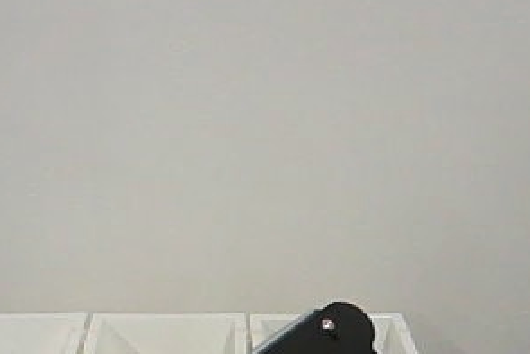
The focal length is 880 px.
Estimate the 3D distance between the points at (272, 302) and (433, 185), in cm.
20.8
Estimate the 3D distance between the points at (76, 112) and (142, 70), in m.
0.077
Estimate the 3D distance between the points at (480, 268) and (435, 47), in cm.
23.8
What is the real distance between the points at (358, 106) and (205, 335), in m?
0.271
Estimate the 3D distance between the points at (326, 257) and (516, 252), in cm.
20.0
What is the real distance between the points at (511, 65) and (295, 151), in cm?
22.3
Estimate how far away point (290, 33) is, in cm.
83.5
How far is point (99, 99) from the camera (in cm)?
85.6
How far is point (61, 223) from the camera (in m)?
0.906
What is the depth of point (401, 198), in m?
0.900
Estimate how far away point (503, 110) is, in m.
0.870
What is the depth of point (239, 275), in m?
0.940
